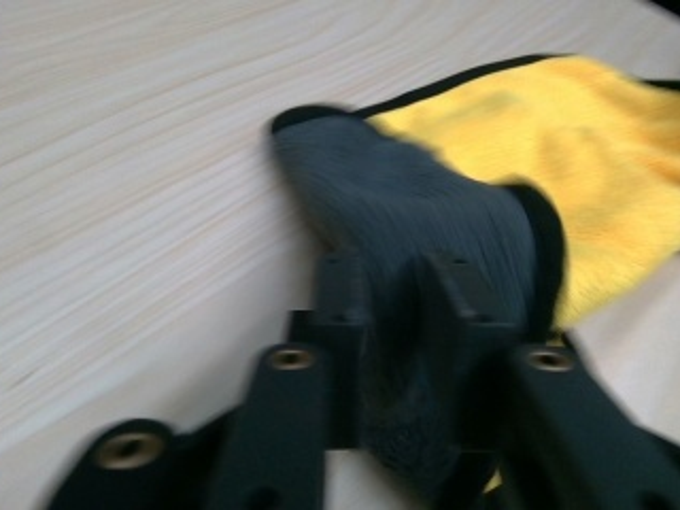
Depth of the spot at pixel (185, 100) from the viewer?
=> About 235 mm
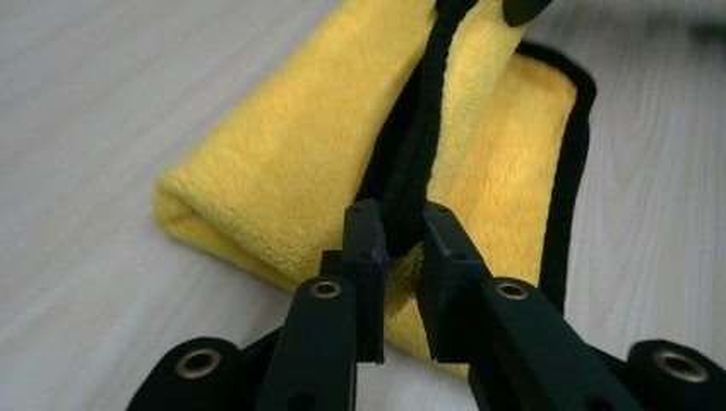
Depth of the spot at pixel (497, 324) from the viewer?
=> About 64 mm
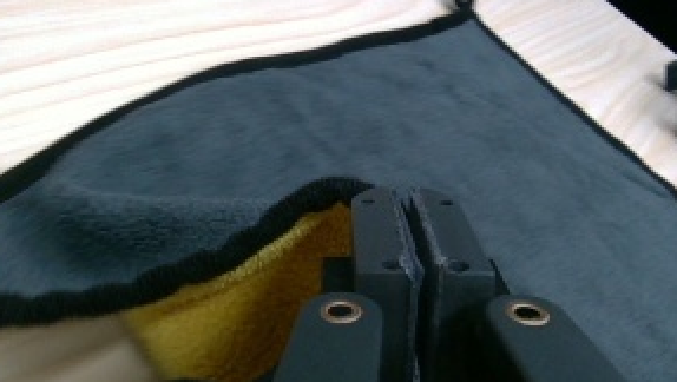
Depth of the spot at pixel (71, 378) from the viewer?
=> About 137 mm
